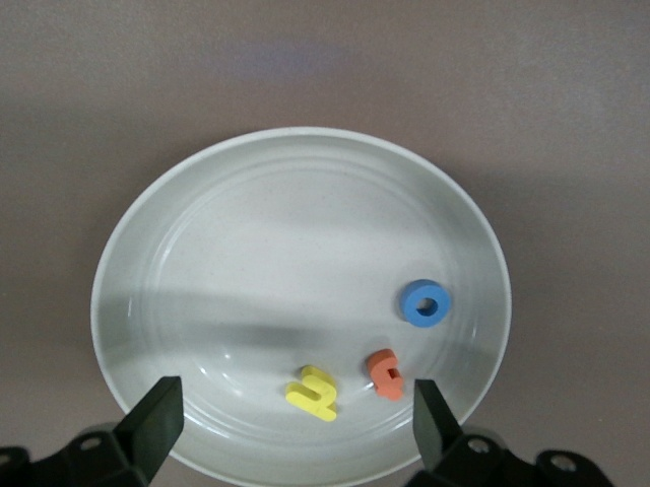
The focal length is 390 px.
farther of the spot at pixel column 431, row 51 and the spot at pixel column 115, row 410: the spot at pixel column 115, row 410
range to the spot at pixel column 445, row 251: 8 in
the spot at pixel column 558, row 278 camera depth: 8 in
the spot at pixel column 440, row 384 range from camera: 9 in
